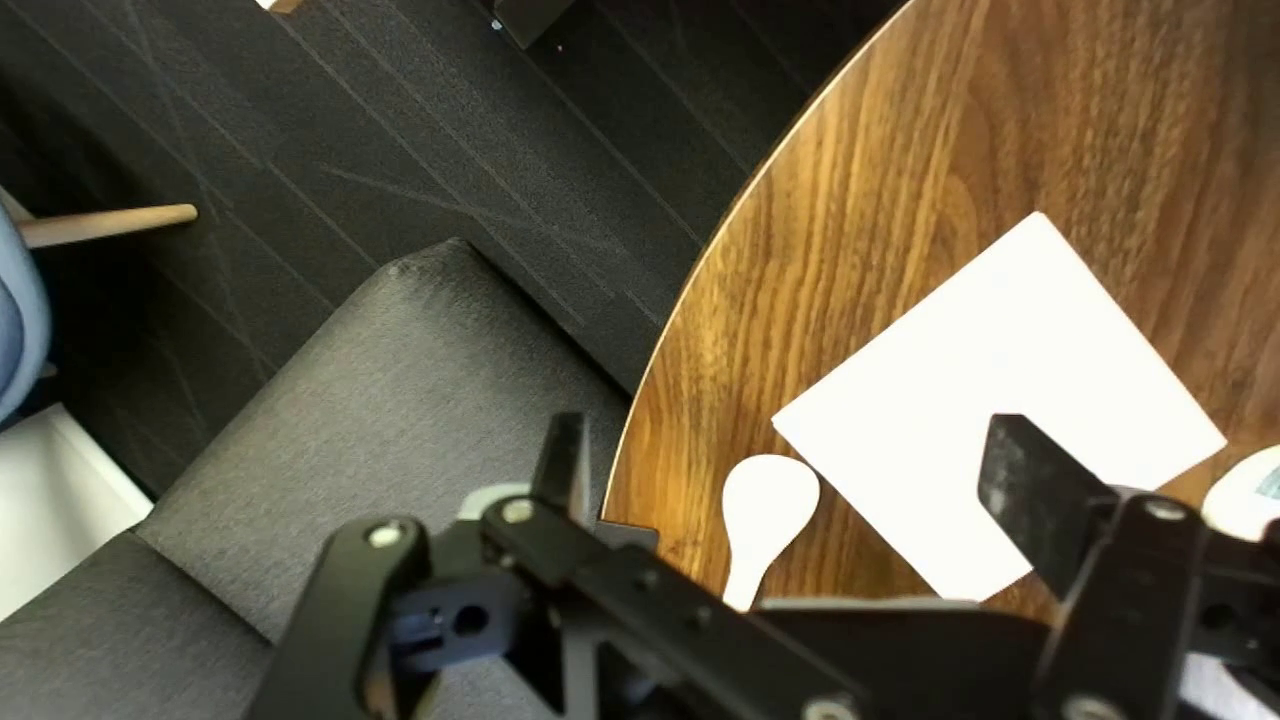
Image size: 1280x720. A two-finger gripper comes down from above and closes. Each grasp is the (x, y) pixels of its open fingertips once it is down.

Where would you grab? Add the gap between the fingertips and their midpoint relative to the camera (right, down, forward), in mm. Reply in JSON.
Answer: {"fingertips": [[672, 471], [824, 560]], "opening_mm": 76, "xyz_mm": [44, 65, 309]}

